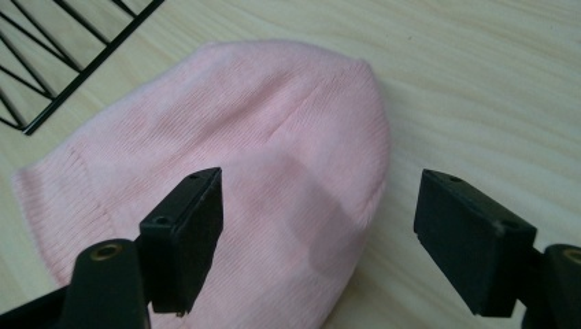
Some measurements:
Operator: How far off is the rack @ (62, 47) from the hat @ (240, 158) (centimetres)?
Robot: 22.1
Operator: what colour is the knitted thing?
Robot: it's light pink.
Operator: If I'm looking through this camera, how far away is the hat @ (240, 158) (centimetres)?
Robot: 16.7
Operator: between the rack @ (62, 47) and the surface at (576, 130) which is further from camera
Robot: rack @ (62, 47)
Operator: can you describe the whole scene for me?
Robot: a knitted piece that looks like a beanie is lying flat on a light wood-grain surface. the dark jaws of a gripper come in from the bottom left and the right, and part of a wire frame shows in the top left corner.
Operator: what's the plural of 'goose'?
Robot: the plural of 'goose' is 'geese'.
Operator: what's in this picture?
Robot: a soft knitted item, which looks like a beanie, lies on a pale wood-grain surface between two dark gripper jaws.
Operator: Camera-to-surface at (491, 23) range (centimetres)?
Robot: 17.8
